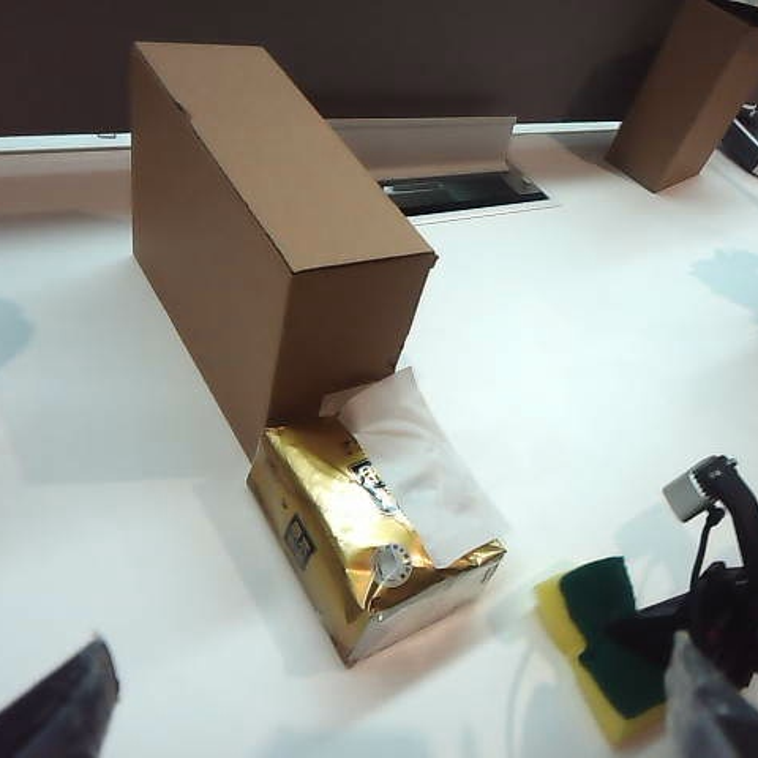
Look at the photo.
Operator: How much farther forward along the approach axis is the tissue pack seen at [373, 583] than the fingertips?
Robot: 21.7 cm
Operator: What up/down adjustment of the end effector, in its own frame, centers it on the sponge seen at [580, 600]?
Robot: 27.3 cm down
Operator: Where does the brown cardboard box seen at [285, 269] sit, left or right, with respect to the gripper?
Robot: left
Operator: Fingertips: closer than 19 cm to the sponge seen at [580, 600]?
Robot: no
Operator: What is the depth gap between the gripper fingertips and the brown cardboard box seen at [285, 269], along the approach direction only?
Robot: 27.9 cm
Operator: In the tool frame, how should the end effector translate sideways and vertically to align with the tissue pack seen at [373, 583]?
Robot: 3.8 cm left / 20.0 cm down
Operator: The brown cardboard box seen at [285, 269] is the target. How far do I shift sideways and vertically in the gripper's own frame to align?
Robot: 8.1 cm left / 4.7 cm down
